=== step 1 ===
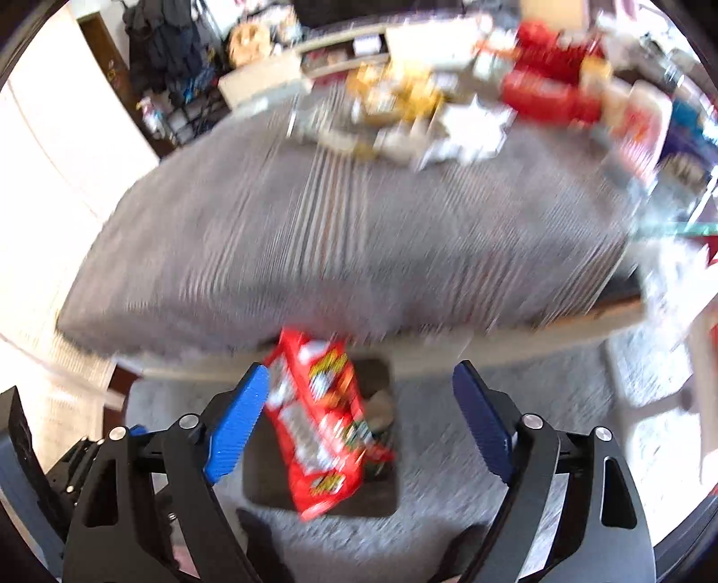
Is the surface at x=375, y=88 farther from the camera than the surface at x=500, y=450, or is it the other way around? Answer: The surface at x=375, y=88.
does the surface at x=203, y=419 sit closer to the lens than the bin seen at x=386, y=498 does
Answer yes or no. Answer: Yes.
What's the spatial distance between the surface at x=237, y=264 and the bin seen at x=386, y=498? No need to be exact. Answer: Around 27 centimetres.
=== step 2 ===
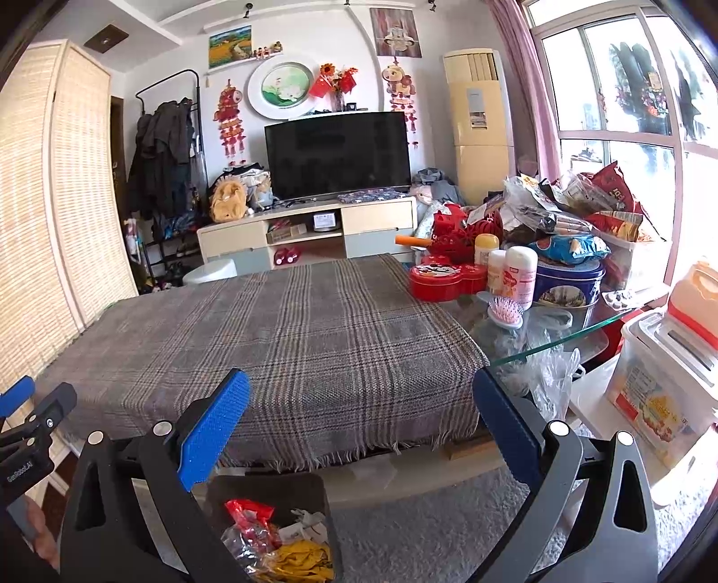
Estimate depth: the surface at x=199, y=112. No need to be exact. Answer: Around 165 centimetres.
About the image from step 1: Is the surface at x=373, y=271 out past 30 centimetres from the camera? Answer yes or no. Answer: No.
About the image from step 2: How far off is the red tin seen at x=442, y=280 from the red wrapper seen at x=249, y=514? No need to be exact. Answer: Around 52 centimetres.
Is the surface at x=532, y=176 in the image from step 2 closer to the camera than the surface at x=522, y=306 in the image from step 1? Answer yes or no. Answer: No.
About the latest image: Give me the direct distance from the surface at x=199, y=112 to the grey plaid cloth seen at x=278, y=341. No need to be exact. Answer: Around 236 centimetres.
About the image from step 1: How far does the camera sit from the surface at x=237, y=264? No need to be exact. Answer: Around 22 centimetres.
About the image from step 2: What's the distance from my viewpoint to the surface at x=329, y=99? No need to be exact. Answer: Around 182 centimetres.
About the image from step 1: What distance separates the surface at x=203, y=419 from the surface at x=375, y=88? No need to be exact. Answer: Around 31 centimetres.
